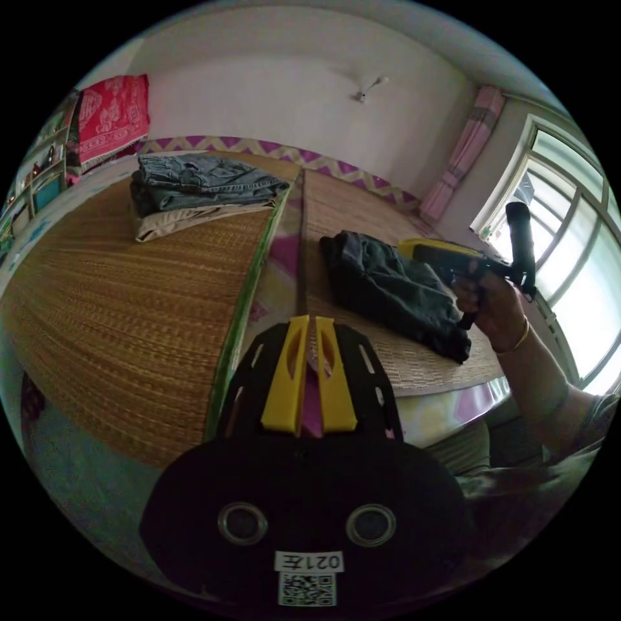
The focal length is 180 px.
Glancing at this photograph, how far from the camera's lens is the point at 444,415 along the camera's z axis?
0.335m

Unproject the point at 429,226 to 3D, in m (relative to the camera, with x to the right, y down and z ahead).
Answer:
(1.426, -1.135, 1.875)

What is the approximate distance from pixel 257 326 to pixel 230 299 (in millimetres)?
70

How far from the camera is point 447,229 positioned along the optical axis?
5.685ft

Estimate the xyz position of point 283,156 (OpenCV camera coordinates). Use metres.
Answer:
(-0.373, -1.882, 1.636)

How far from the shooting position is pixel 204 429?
7.18 inches

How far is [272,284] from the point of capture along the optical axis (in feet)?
1.342

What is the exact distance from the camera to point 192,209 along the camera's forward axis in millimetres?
390

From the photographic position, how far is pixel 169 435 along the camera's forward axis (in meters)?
0.158

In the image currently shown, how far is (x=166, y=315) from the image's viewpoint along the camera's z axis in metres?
0.249

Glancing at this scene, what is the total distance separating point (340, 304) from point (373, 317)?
0.084m

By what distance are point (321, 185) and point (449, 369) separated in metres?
1.456

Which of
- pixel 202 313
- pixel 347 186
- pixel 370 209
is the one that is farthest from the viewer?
pixel 347 186

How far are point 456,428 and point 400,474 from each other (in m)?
0.486

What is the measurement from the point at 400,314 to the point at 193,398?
1.402ft

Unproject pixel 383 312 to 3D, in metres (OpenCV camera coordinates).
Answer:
(0.159, -0.013, 0.406)

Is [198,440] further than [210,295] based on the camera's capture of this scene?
No

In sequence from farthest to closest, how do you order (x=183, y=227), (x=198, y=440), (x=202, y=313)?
(x=183, y=227) > (x=202, y=313) > (x=198, y=440)

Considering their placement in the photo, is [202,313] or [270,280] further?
[270,280]

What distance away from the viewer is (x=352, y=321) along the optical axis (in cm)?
39.7

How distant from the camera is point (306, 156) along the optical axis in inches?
65.73

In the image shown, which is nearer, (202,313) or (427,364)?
(202,313)

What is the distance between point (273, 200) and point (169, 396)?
2.148ft
